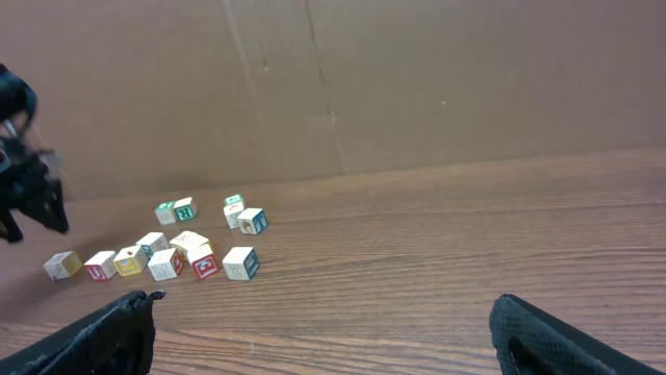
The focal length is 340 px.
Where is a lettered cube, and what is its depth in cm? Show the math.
Location: (100, 267)
Edge pixels: (100, 252), (100, 280)
Apparent size = 280 - 252 = 28 px
Actual size ≈ 4.0 cm
Distance from the camera = focal length · actual size / apparent size = 340 · 4.0 / 28 = 48.6 cm
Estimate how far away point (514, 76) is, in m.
0.516
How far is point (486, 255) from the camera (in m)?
0.371
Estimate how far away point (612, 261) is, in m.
0.325
